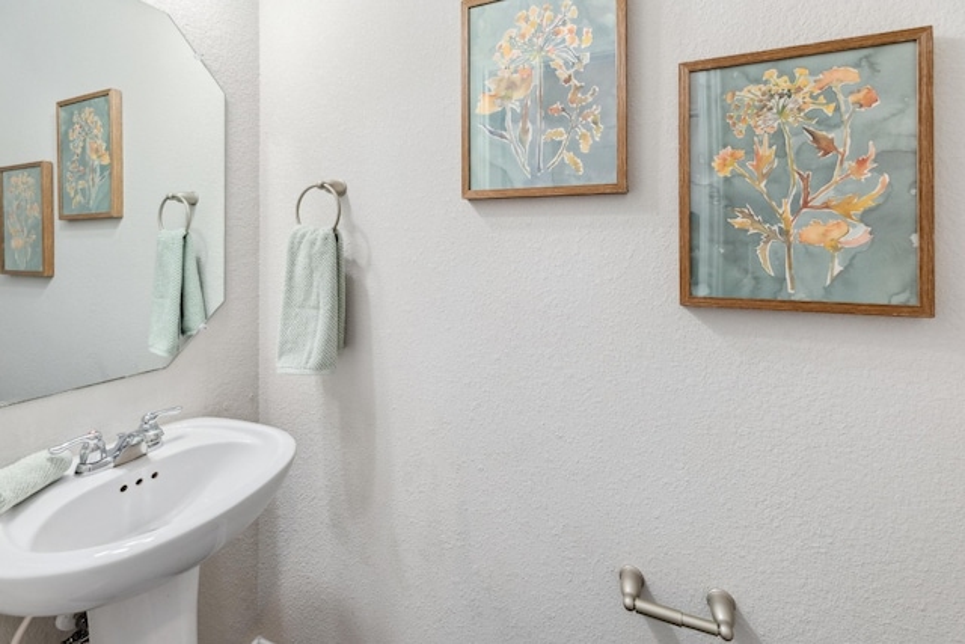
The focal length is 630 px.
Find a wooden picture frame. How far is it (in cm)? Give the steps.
Pixel: (814, 187)
Edge pixels: (769, 308), (854, 39)
Size in pixels = sqrt((854 - 769)^2 + (308 - 39)^2) = 282 px
Actual size ≈ 45.6 cm
Distance = focal length * actual size / size in pixels = 630 * 45.6 / 282 = 101.9 cm
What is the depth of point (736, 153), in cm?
107.2
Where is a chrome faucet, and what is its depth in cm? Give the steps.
Pixel: (121, 447)
Edge pixels: (52, 453), (180, 410)
Size in pixels = sqrt((180 - 52)^2 + (453 - 410)^2) = 135 px
Actual size ≈ 25.6 cm
Distance = focal length * actual size / size in pixels = 630 * 25.6 / 135 = 119.5 cm
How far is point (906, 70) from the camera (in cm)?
96.7
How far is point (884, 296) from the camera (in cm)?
99.1
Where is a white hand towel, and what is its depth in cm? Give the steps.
Pixel: (312, 302)
Edge pixels: (306, 373), (317, 228)
Size in pixels = sqrt((317 - 306)^2 + (373 - 228)^2) = 145 px
Actual size ≈ 31.8 cm
Distance = focal length * actual size / size in pixels = 630 * 31.8 / 145 = 138.2 cm
